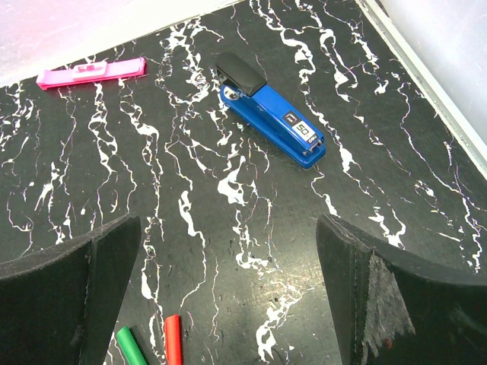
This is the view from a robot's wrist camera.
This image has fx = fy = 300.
Vertical direction in the photo, the red cap seen at <173, 338> to the blue stapler seen at <274, 122>: up.
If the thick pink marker seen at <92, 74> were picked up and set down at the red cap seen at <173, 338>, it would have traveled across the image to the right.
the thick pink marker seen at <92, 74> is the destination; in depth from the camera, the red cap seen at <173, 338> goes farther
If the blue stapler seen at <274, 122> were picked up and set down at the red cap seen at <173, 338>, it would have traveled across the image to the left.
